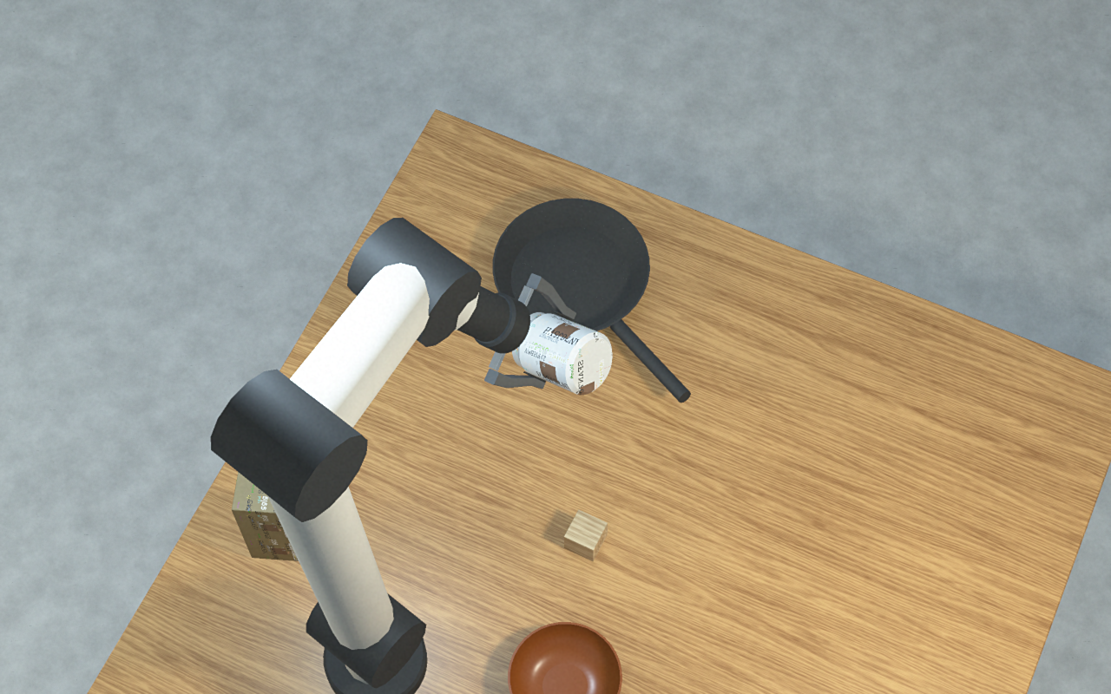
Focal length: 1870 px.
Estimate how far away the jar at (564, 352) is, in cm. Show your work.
True size ≈ 11.3 cm
Opposite edges: (527, 336), (607, 372)
Apparent size = sqrt((607 - 527)^2 + (372 - 336)^2) = 88 px
Depth = focal length * true size / apparent size = 1870 * 11.3 / 88 = 240.1 cm
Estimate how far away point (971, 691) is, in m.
2.578
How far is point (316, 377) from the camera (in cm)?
194.2
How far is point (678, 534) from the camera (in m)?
2.688
